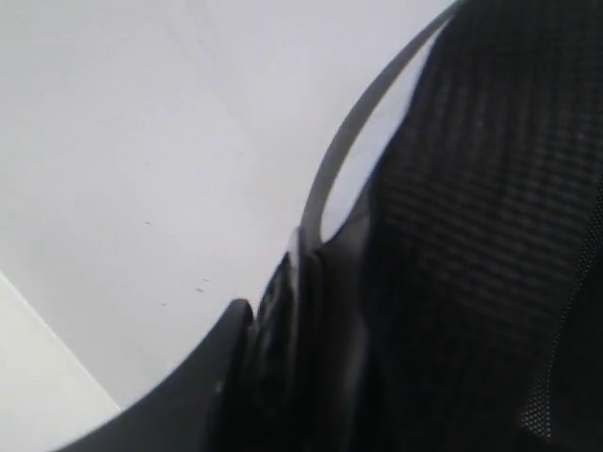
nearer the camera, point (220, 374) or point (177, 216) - point (220, 374)
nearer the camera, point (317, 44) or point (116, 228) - point (317, 44)
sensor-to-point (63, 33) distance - 50 cm
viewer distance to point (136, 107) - 52 cm
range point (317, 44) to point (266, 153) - 13 cm
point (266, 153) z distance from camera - 53 cm
